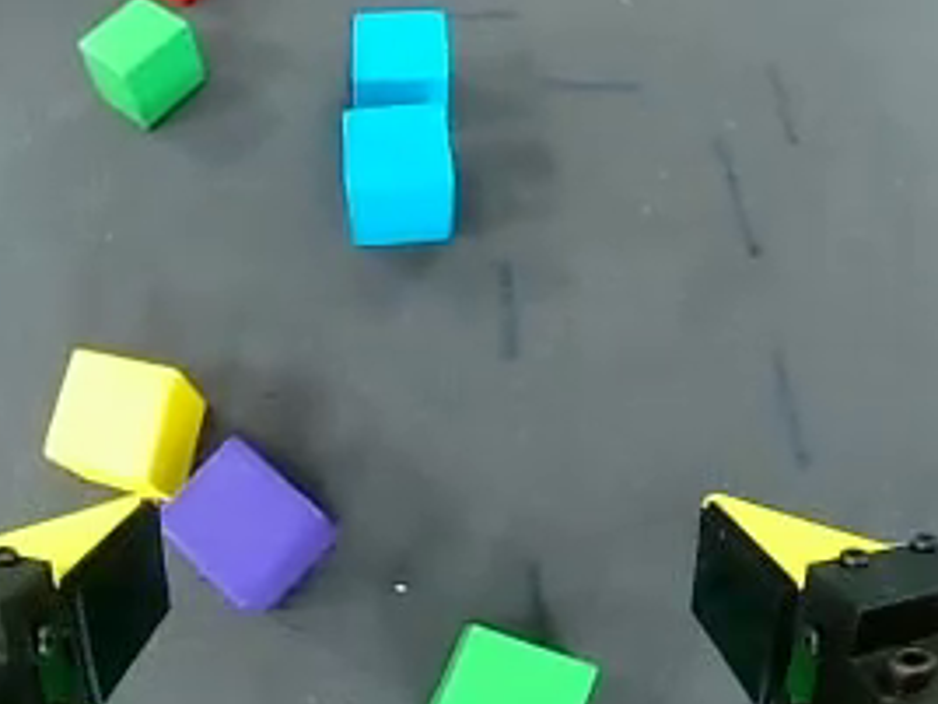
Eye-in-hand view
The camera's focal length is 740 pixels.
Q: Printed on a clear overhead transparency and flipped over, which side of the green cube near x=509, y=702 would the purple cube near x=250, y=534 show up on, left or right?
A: right
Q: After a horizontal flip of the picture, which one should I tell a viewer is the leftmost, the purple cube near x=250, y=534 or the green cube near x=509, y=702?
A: the green cube
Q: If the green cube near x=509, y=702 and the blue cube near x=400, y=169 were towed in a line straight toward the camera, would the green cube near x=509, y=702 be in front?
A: yes
